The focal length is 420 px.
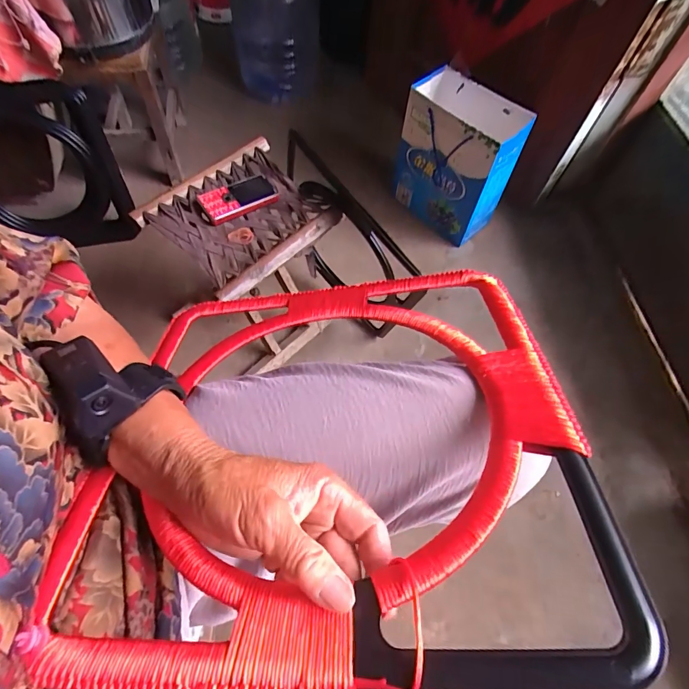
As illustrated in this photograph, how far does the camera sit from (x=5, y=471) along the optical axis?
7.26 inches

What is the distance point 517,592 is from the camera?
708mm

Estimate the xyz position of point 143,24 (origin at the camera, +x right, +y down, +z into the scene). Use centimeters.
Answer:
(-40.9, -64.6, 83.0)

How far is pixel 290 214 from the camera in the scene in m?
0.688

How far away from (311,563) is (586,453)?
17.5cm

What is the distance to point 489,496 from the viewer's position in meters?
0.243

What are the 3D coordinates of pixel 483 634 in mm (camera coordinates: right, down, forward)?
(214, 452, 661)

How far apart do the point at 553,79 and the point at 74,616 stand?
1105mm

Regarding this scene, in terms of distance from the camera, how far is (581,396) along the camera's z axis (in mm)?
879

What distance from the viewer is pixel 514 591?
0.709 meters

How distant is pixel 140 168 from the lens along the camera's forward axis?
1118 mm

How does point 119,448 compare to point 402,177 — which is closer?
point 119,448

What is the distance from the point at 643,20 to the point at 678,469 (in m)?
0.762

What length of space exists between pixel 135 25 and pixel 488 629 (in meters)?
1.274

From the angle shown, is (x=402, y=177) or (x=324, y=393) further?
(x=402, y=177)

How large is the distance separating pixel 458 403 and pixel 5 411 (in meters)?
0.273

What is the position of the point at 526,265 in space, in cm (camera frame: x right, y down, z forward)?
(41.8, -18.3, 100.5)

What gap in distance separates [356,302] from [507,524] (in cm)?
56.8

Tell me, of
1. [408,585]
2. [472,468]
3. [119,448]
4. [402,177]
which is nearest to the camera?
[408,585]

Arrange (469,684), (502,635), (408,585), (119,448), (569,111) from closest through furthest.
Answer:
(469,684) < (408,585) < (119,448) < (502,635) < (569,111)

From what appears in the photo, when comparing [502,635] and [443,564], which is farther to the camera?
[502,635]

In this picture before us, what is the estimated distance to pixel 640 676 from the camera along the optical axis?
187mm

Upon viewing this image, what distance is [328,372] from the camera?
336 mm
